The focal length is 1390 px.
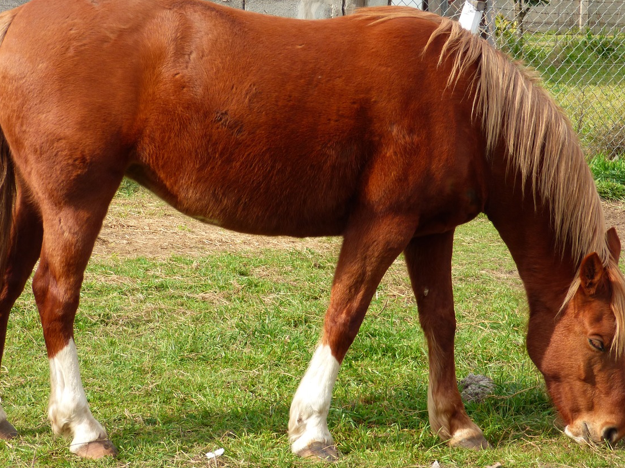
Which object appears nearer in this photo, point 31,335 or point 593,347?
point 593,347

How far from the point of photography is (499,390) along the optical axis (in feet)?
23.5

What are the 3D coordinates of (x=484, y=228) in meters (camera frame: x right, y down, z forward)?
(1.66, -0.05, 13.38)

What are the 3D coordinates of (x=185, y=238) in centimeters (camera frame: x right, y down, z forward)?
(-109, 4, 1186)

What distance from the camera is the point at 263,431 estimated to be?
6.14m

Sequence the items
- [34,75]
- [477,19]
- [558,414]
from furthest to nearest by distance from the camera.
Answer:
[477,19]
[558,414]
[34,75]

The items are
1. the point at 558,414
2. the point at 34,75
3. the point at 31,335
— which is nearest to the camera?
the point at 34,75

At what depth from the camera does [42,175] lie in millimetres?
5224

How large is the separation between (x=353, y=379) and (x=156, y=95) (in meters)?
2.55

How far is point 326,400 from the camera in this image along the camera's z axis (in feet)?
19.0

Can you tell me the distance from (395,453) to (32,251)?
1.80 m

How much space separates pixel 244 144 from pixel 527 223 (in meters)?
1.41

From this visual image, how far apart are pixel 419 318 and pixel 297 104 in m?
1.48

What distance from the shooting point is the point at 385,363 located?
771cm

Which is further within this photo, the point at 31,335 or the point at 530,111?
the point at 31,335

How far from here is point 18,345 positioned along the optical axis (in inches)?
302

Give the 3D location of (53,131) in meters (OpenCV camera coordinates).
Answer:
(-0.97, -0.38, 5.16)

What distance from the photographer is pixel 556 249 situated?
6.03 m

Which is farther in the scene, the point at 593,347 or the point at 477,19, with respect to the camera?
the point at 477,19

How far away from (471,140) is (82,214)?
5.32ft

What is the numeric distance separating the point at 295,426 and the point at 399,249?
873mm

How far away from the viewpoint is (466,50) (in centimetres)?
583

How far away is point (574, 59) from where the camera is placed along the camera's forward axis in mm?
22145
